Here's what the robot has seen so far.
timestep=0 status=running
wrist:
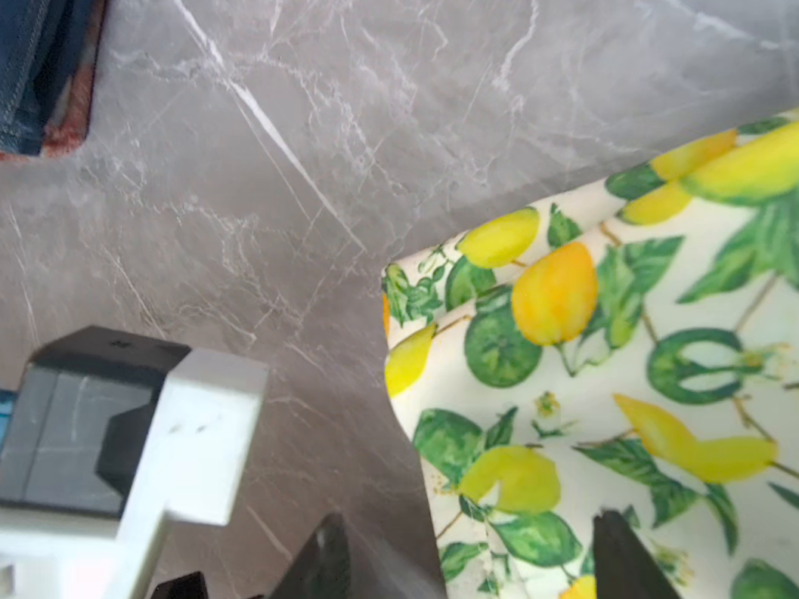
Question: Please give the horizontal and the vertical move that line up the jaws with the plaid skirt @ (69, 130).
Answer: Left 10.1 inches, then up 0.1 inches.

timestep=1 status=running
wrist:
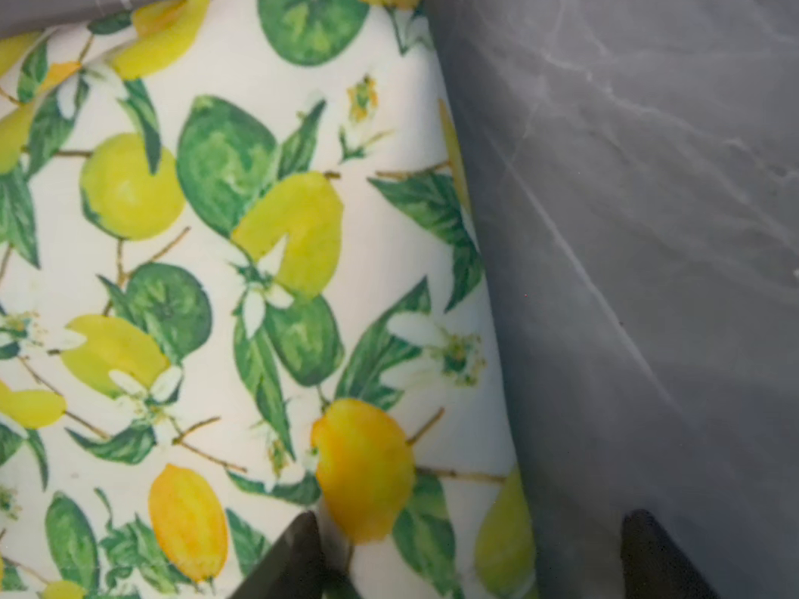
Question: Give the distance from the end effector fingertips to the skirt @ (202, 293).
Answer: Roughly 2.6 inches.

